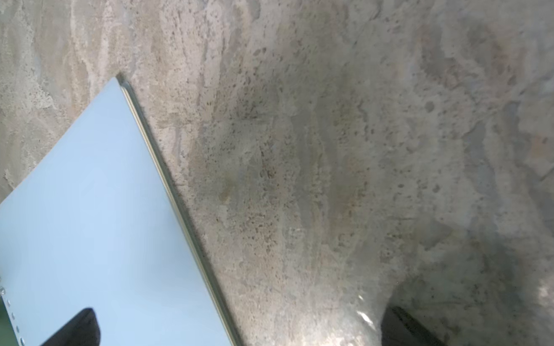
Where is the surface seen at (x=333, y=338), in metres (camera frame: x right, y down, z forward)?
(0.020, 0.059, 0.114)

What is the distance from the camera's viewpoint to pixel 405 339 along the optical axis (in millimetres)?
92

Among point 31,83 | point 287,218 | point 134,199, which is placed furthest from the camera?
point 31,83

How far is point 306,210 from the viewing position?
0.113 m

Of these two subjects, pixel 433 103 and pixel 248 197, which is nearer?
pixel 433 103

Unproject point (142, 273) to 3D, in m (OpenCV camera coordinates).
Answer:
(-0.074, 0.051, 0.147)

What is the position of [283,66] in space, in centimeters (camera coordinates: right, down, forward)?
(0.2, -3.9, 11.2)

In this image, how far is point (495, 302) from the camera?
0.317 feet

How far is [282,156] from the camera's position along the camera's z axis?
11.5 cm

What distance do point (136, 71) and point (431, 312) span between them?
157 millimetres

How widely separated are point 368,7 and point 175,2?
85 mm

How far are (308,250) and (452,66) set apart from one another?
0.243 feet

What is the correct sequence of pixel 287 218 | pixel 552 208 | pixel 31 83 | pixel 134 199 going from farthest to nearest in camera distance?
pixel 31 83
pixel 134 199
pixel 287 218
pixel 552 208

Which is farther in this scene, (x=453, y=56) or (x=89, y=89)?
(x=89, y=89)

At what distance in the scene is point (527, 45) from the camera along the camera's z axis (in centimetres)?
8.9

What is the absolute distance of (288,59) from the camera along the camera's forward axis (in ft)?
0.363

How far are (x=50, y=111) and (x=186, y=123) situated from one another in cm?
11.3

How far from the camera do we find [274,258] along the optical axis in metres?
0.120

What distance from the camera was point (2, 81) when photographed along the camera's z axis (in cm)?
18.4

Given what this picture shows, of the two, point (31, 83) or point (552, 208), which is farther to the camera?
point (31, 83)

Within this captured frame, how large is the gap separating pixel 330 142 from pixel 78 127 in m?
0.149

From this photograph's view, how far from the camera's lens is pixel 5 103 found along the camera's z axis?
18.4 cm

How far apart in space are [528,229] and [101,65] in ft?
0.627
